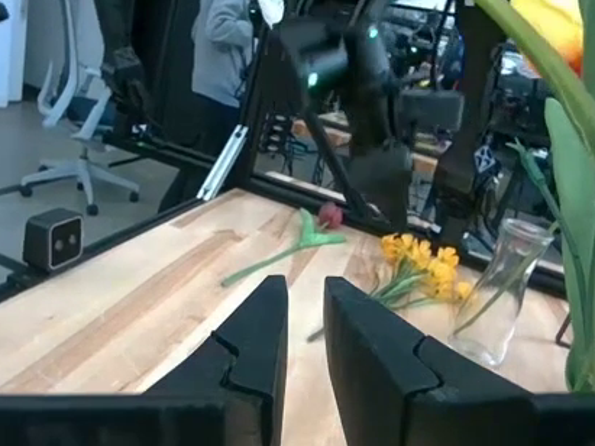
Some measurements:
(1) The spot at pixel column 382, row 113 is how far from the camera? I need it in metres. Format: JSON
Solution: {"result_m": 0.440}
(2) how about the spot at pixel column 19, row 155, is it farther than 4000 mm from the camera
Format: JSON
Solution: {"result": false}
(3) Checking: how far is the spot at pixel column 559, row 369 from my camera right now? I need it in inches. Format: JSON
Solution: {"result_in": 20.4}
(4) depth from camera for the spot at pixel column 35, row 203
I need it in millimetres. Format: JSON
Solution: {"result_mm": 2430}
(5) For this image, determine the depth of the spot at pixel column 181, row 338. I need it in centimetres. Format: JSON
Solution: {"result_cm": 38.9}
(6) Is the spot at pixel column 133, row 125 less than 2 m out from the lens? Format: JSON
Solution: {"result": true}
